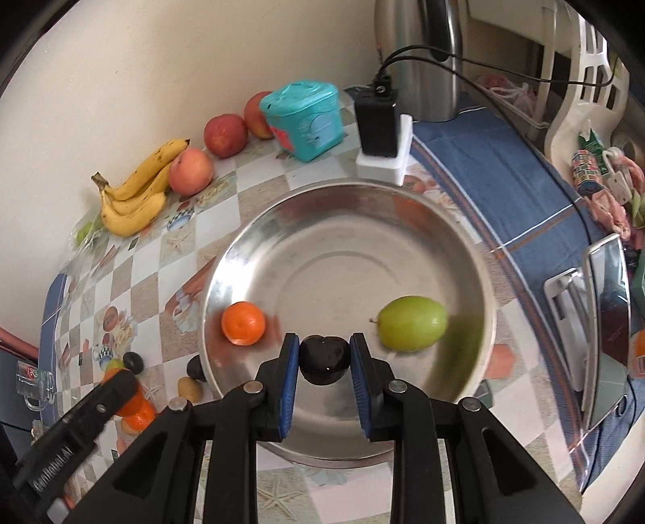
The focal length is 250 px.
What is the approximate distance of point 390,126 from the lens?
0.185 m

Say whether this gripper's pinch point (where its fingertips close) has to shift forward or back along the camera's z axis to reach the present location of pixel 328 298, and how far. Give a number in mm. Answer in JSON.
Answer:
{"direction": "forward", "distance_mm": 79}

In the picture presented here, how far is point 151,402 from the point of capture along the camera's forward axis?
0.203 metres

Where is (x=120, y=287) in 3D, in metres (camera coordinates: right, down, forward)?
(-0.309, 0.015, 0.288)

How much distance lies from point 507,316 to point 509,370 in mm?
45

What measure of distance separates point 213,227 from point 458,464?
1.011ft

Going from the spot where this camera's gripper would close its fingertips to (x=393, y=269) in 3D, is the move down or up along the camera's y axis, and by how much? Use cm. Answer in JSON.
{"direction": "up", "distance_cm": 4.3}

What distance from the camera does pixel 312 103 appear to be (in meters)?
0.219

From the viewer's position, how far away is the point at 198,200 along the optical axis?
312 millimetres

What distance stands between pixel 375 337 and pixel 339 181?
141 millimetres

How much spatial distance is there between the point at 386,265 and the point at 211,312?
157mm

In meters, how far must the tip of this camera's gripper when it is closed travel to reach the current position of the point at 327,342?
0.011

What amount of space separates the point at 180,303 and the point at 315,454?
21.0 cm

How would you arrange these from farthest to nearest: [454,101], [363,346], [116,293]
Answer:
[116,293] > [454,101] > [363,346]

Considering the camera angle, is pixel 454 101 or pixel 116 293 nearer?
pixel 454 101

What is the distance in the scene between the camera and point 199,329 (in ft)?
0.617

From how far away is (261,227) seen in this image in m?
0.227

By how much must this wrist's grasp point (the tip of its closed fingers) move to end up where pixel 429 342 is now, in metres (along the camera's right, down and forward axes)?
(0.070, 0.007, 0.019)

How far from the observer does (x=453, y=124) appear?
0.270 meters

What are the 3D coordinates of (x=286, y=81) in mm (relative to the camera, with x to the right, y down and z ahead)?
(-63, -346, 332)

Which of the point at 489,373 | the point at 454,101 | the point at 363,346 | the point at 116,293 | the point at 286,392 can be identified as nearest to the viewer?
the point at 286,392

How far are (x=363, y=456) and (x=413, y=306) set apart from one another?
0.104 metres

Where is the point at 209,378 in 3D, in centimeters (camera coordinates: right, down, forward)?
(-8.8, 7.9, 16.8)

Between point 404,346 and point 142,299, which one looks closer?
point 404,346

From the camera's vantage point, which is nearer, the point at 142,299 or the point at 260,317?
the point at 260,317

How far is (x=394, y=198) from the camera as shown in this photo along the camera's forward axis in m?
0.201

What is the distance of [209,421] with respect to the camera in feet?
0.209
